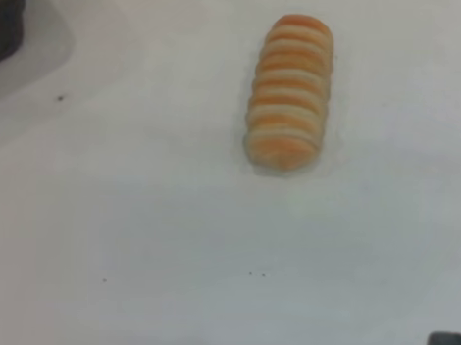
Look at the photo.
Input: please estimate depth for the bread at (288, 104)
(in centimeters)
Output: 46.4 centimeters
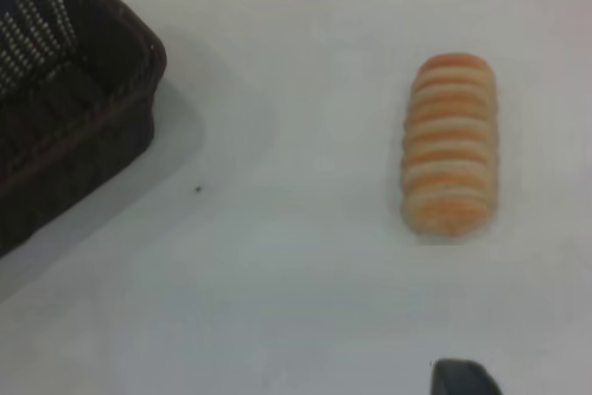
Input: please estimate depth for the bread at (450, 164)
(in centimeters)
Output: 47.4 centimeters
